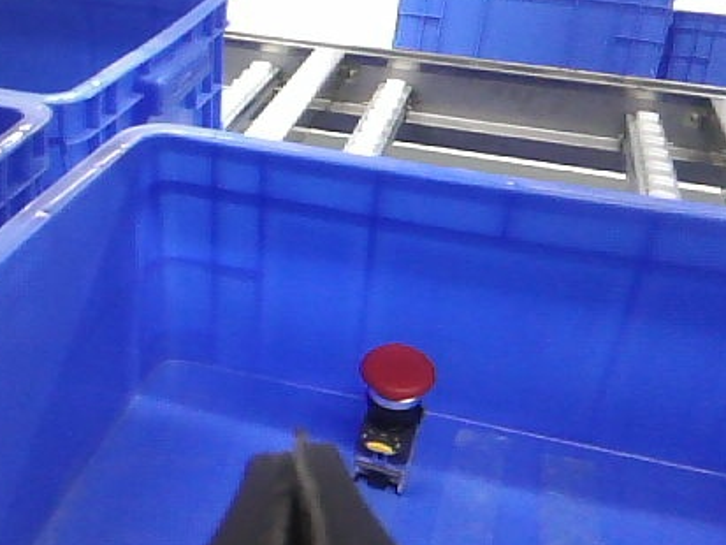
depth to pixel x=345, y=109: 114.3 centimeters
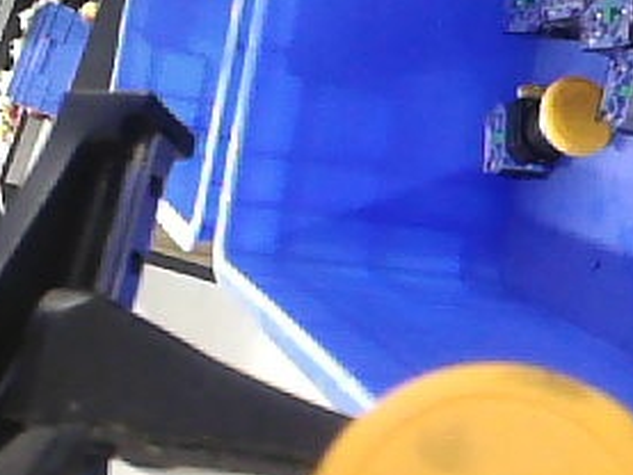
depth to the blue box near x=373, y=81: 57.9 centimeters
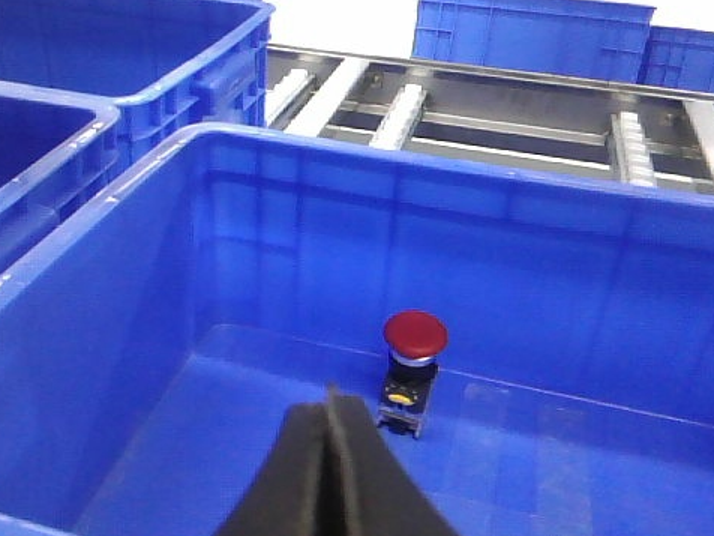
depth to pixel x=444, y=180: 42.6 centimeters
